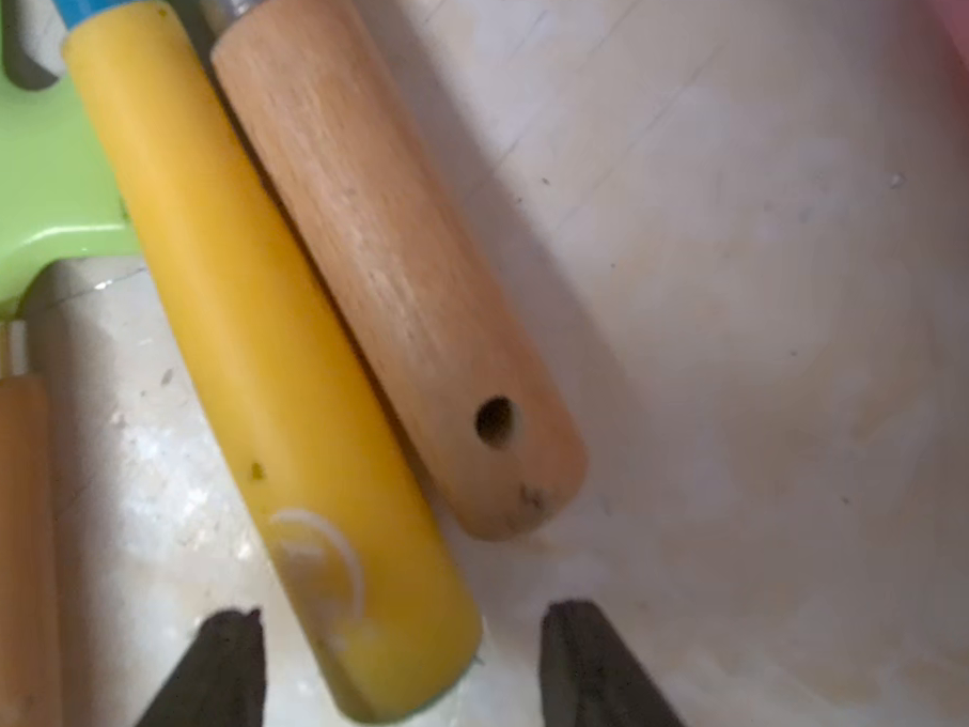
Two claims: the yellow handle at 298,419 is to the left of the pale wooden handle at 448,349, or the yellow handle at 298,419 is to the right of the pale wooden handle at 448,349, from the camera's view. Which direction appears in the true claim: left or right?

Left.

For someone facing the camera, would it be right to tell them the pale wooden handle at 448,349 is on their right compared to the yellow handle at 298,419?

No.

